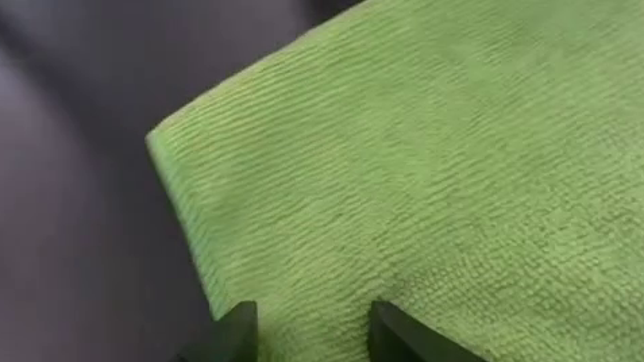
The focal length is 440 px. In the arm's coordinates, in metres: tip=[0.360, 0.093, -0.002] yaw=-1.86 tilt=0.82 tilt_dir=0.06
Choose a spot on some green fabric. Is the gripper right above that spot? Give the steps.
Green fabric: at (443, 165)
Spot straight below the gripper: (317, 316)
Error right in the picture ≈ 0.035 m
Error up in the picture ≈ 0.040 m
Picture right, in the arm's axes = (cos(yaw), sin(yaw)) = (cos(-1.86), sin(-1.86)) = (-0.285, -0.958)
Picture up, in the arm's axes = (-sin(yaw), cos(yaw)) = (0.958, -0.285)
Move = error right * picture right + error up * picture up = 0.035 * (-0.285, -0.958) + 0.040 * (0.958, -0.285) = (0.028, -0.045) m
Target = tip + move = (0.360, 0.093) + (0.028, -0.045) = (0.388, 0.048) m
Length of the move = sqrt(0.028^2 + (-0.045)^2) = 0.053 m
Lined up (within 0.02 m)? 0.053 >= 0.02, so no
